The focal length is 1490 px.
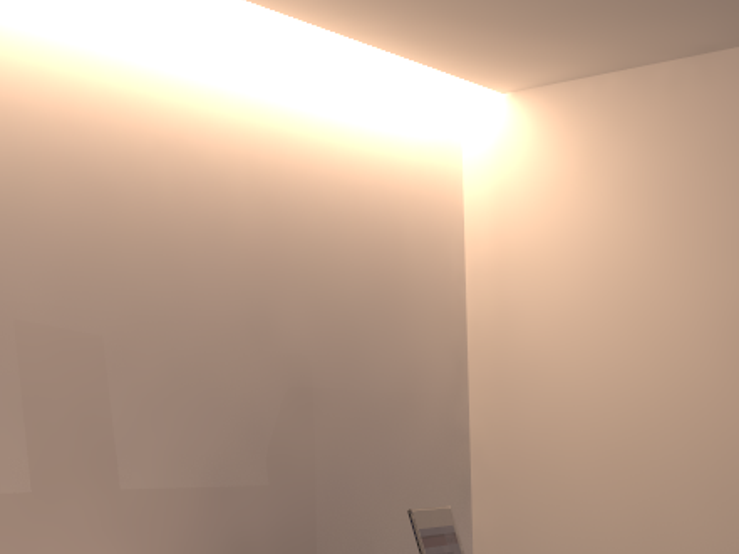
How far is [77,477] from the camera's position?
320 centimetres

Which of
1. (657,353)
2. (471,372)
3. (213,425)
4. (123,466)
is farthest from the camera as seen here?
(471,372)

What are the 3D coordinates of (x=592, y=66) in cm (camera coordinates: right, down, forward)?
(62, -59, 418)

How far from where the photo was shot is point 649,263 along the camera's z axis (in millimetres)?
4111

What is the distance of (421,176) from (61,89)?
135cm

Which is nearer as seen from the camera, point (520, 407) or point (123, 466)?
point (123, 466)

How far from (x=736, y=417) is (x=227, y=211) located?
145cm

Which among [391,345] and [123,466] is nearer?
[123,466]

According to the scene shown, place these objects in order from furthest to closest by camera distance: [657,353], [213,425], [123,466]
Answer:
[657,353]
[213,425]
[123,466]

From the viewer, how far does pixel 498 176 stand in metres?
4.44

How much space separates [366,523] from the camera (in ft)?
13.0

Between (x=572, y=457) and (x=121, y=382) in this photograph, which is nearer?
(x=121, y=382)

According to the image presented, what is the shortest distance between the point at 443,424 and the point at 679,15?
134 cm

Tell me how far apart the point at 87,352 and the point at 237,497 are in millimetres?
575

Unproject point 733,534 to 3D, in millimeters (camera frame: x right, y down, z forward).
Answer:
(965, 684, 3879)

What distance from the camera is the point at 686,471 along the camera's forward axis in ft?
13.1

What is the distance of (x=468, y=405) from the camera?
4426 millimetres

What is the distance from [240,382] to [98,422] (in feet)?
1.55

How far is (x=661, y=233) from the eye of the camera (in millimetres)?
4096

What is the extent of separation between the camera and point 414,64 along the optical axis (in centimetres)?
437

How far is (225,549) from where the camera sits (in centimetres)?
353

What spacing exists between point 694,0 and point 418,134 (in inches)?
39.8

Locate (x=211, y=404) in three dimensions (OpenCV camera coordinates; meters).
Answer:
(-0.38, 0.31, 3.55)
